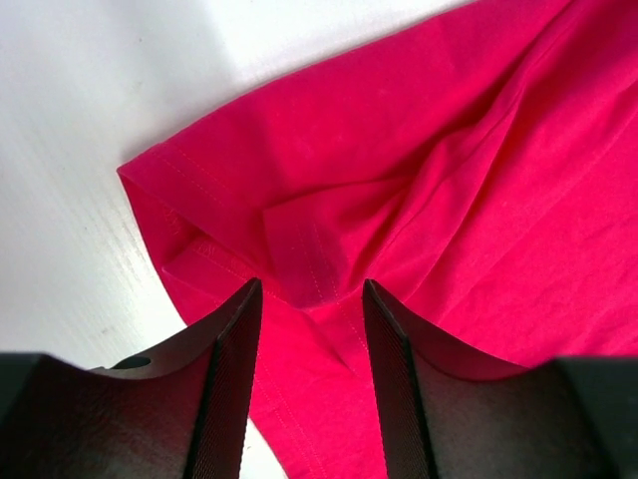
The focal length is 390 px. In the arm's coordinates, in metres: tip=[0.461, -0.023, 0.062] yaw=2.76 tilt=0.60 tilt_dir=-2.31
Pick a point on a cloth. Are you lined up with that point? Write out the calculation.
Cloth: pixel (449, 162)
Spot straight below the gripper: (299, 267)
Error right in the image ≈ 0.068 m
Error up in the image ≈ 0.043 m
Image right, in the arm's axes = (cos(yaw), sin(yaw)) = (cos(2.76), sin(2.76)) = (-0.928, 0.372)
Image up, in the arm's axes = (-sin(yaw), cos(yaw)) = (-0.372, -0.928)
Move = error right × image right + error up × image up = 0.068 × (-0.928, 0.372) + 0.043 × (-0.372, -0.928) = (-0.079, -0.015) m
New position = tip + move = (0.461, -0.023) + (-0.079, -0.015) = (0.382, -0.038) m
Length of the move = √((-0.079)² + (-0.015)²) = 0.080 m
Lined up (within 0.02 m)? 0.080 ≥ 0.02, so no
